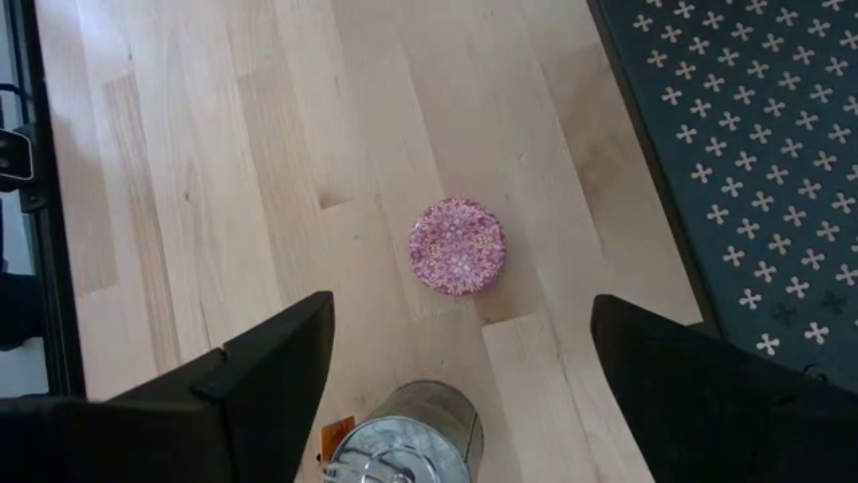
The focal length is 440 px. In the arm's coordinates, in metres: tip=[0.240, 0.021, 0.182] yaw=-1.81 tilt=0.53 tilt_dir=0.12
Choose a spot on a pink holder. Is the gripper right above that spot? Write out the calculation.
Pink holder: at (456, 248)
Going straight down, the gripper lands at: (499, 302)
Gap right in the picture: about -0.024 m
Gap up in the picture: about 0.034 m
Picture right, in the arm's axes = (cos(yaw), sin(yaw)) = (cos(-1.81), sin(-1.81)) = (-0.237, -0.972)
Picture up, in the arm's axes = (-sin(yaw), cos(yaw)) = (0.972, -0.237)
Move = gap right * picture right + gap up * picture up = -0.024 * (-0.237, -0.972) + 0.034 * (0.972, -0.237) = (0.039, 0.015) m
Goal = tip + move = (0.240, 0.021) + (0.039, 0.015) = (0.279, 0.036) m
Length of the move = sqrt(0.039^2 + 0.015^2) = 0.042 m
Lined up (within 0.02 m)? 0.042 >= 0.02, so no
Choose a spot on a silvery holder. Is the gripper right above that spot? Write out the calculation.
Silvery holder: at (409, 432)
Going straight down, the gripper lands at: (499, 302)
Gap right in the picture: about -0.042 m
Gap up in the picture: about -0.064 m
Picture right, in the arm's axes = (cos(yaw), sin(yaw)) = (cos(-1.81), sin(-1.81)) = (-0.237, -0.972)
Picture up, in the arm's axes = (-sin(yaw), cos(yaw)) = (0.972, -0.237)
Move = gap right * picture right + gap up * picture up = -0.042 * (-0.237, -0.972) + (-0.064) * (0.972, -0.237) = (-0.052, 0.056) m
Goal = tip + move = (0.240, 0.021) + (-0.052, 0.056) = (0.188, 0.077) m
Length of the move = sqrt((-0.052)^2 + 0.056^2) = 0.076 m
Lined up (within 0.02 m)? 0.076 >= 0.02, so no
